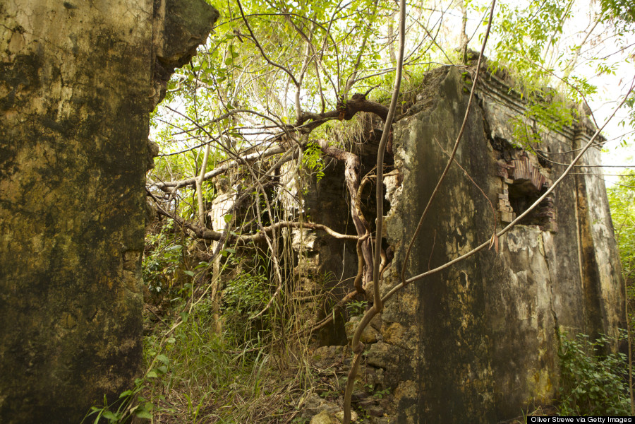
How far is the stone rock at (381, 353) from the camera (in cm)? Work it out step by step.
Endpoints: (366, 355), (398, 355)
Physical size: about 25.8 cm
Size in the image = 398 - 366 = 32 px
Focal length: about 390 px
Distance = focal length * physical size / size in the image = 390 * 25.8 / 32 = 314.4 cm
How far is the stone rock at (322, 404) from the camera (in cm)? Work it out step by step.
Endpoints: (303, 409), (340, 409)
Physical size: about 27.8 cm
Size in the image = 340 - 303 = 37 px
Distance = focal length * physical size / size in the image = 390 * 27.8 / 37 = 293.0 cm
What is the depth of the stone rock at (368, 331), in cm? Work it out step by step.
Endpoints: (345, 331), (377, 331)
Physical size: about 27.1 cm
Size in the image = 377 - 345 = 32 px
Distance = focal length * physical size / size in the image = 390 * 27.1 / 32 = 330.3 cm
